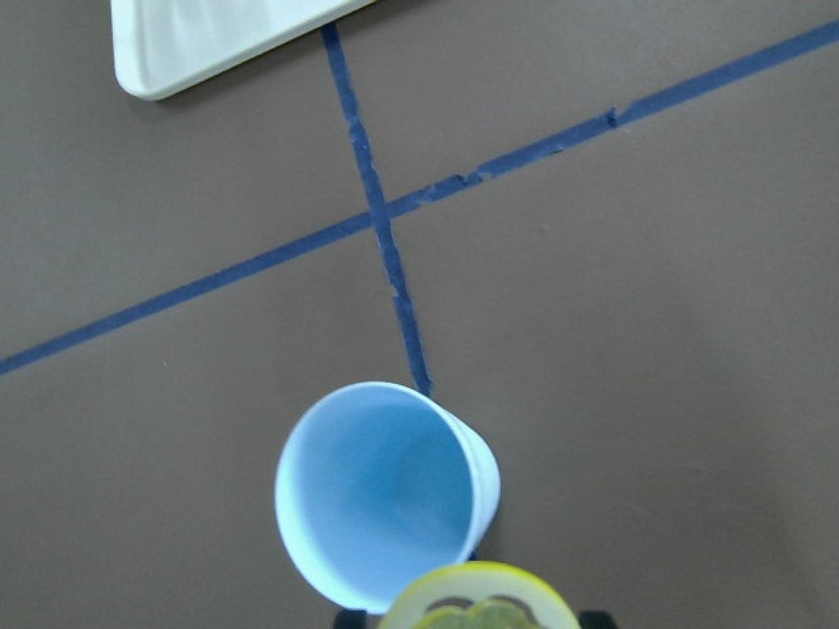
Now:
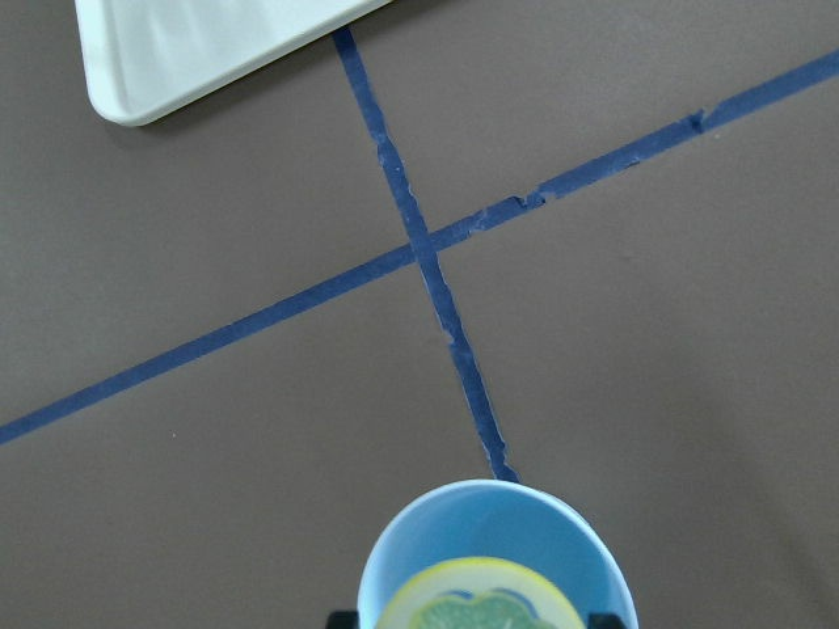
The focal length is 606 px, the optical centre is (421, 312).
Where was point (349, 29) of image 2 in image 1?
[335, 25]
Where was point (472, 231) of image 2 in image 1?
[421, 202]
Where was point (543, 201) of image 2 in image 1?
[480, 179]
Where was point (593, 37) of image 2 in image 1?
[535, 41]
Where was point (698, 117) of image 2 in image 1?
[612, 114]
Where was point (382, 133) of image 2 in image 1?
[354, 115]
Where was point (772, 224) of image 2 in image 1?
[664, 207]
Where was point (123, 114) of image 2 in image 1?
[143, 89]
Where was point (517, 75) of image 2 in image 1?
[469, 71]
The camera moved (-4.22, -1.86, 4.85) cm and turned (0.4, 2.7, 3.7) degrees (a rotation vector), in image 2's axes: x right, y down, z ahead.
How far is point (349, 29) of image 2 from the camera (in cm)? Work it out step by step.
In image 1: (335, 25)
Lens distortion: small
Corrected for the turn = (335, 25) rotated by (-0.4, -2.7, -3.7) degrees = (288, 35)
Shift in x = 288 − 349 = -61 px
Pixels from centre = 288 − 421 = -133 px
Depth = (focal length × move right − pixels from centre × move ahead) / shift = (606 × (-4.22) − (-133) × 4.85) / (-61) = (-2557.32 − (-645.05)) / (-61) = -1912.27 / (-61) = 31.3 cm
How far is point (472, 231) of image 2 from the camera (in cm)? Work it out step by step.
In image 1: (421, 202)
Lens distortion: small
Corrected for the turn = (421, 202) rotated by (-0.4, -2.7, -3.7) degrees = (385, 207)
Shift in x = 385 − 472 = -87 px
Pixels from centre = 385 − 421 = -36 px
Depth = (focal length × move right − pixels from centre × move ahead) / shift = (606 × (-4.22) − (-36) × 4.85) / (-87) = (-2557.32 − (-174.6)) / (-87) = -2382.72 / (-87) = 27.4 cm
